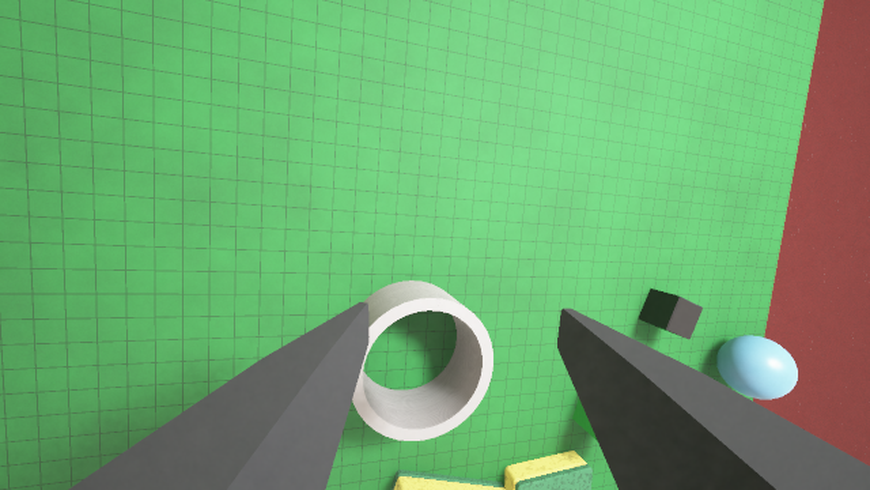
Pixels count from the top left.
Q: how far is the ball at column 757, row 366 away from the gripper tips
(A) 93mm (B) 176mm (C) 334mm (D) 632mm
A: (C) 334mm
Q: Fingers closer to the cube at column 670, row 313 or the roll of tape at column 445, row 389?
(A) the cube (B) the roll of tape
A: (B) the roll of tape
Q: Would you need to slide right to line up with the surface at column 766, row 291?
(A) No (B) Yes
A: (B) Yes
